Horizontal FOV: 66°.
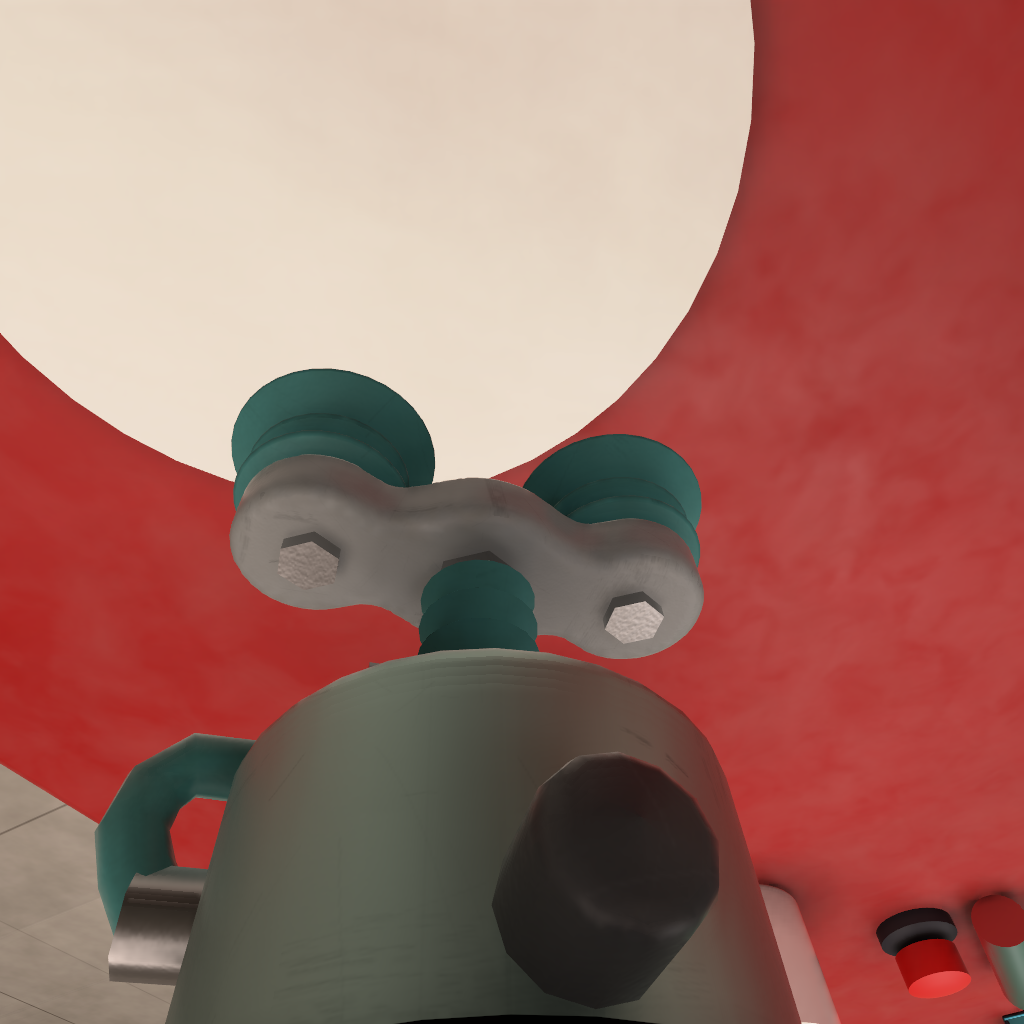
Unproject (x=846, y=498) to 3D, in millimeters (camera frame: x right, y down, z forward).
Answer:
(151, -6, 353)

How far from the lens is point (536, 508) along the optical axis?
112 millimetres

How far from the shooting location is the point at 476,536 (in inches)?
4.26

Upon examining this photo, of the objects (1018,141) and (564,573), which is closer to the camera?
(564,573)

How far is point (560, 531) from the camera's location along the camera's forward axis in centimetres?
11.2

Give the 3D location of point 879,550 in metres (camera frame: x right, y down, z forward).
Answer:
(0.175, 0.018, 0.372)

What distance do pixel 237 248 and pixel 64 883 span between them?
7.062ft

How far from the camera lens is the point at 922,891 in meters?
0.57

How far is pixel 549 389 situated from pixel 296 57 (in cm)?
13.4

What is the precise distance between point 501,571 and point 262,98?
0.644 feet

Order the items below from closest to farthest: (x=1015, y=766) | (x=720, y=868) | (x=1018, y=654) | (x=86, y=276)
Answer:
(x=720, y=868) < (x=86, y=276) < (x=1018, y=654) < (x=1015, y=766)

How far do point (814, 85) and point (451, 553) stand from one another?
9.04 inches

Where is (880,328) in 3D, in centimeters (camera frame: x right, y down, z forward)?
(14.4, -7.2, 30.5)

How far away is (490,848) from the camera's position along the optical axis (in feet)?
0.17

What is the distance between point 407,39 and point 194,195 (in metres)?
0.08

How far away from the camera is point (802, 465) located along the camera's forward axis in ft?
1.12

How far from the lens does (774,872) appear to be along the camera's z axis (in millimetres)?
543

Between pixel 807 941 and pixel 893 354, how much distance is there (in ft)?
1.37

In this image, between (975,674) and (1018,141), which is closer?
(1018,141)

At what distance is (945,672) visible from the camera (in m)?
0.43

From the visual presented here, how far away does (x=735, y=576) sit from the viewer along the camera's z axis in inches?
14.89

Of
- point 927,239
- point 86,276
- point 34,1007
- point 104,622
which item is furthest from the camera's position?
point 34,1007

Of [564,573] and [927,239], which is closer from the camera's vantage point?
[564,573]
